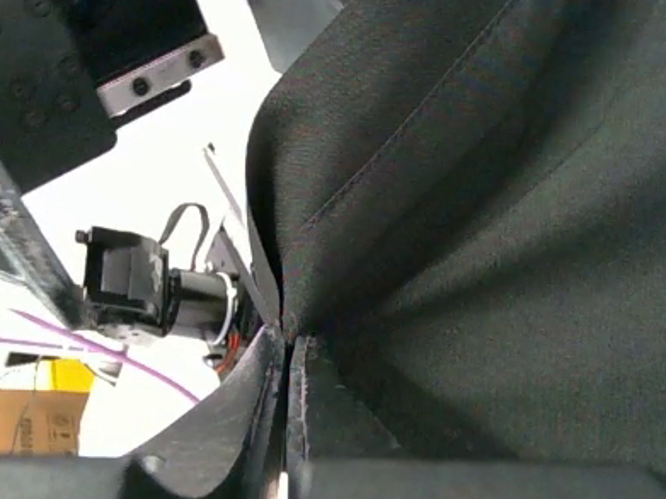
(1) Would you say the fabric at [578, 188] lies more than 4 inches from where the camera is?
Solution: yes
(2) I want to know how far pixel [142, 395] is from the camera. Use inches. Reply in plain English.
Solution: Roughly 32.2 inches from the viewpoint.
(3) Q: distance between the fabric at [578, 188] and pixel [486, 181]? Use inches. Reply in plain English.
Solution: roughly 0.9 inches
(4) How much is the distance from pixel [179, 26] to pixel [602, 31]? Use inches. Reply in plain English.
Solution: About 4.8 inches, straight-line.
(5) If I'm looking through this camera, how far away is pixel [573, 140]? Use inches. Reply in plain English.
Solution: 6.3 inches.
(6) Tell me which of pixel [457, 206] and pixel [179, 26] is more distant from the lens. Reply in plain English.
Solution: Pixel [179, 26] is further away.
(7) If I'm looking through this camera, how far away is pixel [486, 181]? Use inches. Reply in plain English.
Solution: That's 6.1 inches.
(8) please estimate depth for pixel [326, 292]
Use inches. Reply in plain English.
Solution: 5.5 inches from the camera.
